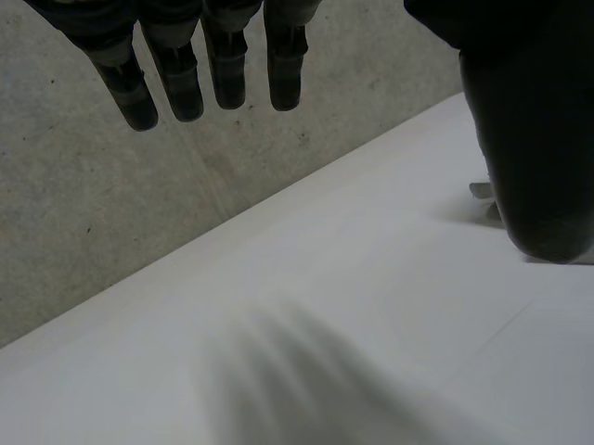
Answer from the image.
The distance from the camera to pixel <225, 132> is 66.4cm.
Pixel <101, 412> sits 29.2cm from the camera.
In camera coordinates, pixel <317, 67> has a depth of 72.4cm.
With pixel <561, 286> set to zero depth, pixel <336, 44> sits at 51.9cm.
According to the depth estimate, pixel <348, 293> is 30.0cm from the camera.
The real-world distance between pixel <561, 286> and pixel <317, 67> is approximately 63.0cm.
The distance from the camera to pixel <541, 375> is 17.3cm.
